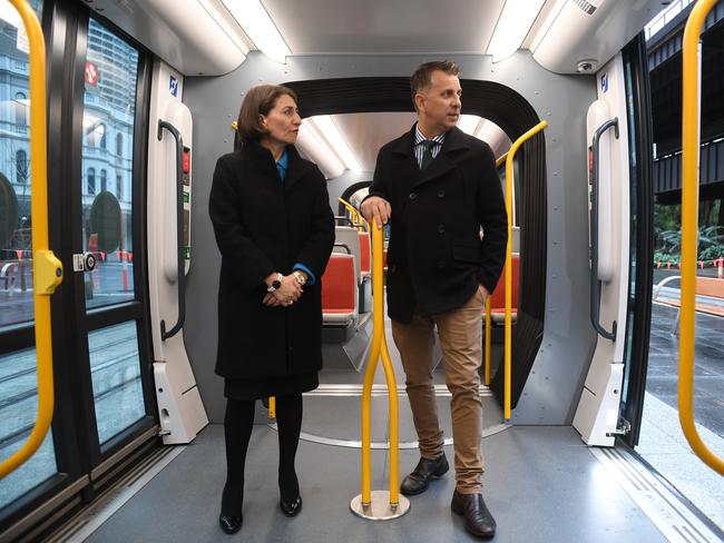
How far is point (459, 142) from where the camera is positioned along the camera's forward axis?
213 centimetres

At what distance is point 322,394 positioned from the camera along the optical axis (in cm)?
400

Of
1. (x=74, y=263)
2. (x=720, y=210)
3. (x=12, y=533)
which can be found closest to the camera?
(x=12, y=533)

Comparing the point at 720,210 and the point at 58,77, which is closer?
the point at 58,77

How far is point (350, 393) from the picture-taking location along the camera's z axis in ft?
13.2

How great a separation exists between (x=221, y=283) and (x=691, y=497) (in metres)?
2.36

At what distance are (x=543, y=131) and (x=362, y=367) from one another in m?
2.64

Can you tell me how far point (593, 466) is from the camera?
268 centimetres

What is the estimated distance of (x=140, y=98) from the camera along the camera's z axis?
2.88 metres

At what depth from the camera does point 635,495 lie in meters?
2.36

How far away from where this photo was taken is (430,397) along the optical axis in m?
2.35

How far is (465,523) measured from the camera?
6.95 feet

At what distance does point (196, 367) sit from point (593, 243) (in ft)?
8.23

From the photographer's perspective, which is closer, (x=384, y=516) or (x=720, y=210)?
(x=384, y=516)

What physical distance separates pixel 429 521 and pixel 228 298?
4.10ft

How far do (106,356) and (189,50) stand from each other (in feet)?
5.70

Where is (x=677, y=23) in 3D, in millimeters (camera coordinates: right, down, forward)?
(5421, -4254, 8734)

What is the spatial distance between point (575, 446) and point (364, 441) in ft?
4.93

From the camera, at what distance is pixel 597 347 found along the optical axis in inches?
124

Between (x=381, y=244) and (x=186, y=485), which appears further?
(x=186, y=485)

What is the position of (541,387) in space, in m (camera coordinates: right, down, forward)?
(1.16, 0.75, 3.28)

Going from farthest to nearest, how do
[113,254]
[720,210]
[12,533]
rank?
[720,210], [113,254], [12,533]

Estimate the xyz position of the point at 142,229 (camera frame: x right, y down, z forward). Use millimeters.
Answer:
(-1257, -239, 2906)
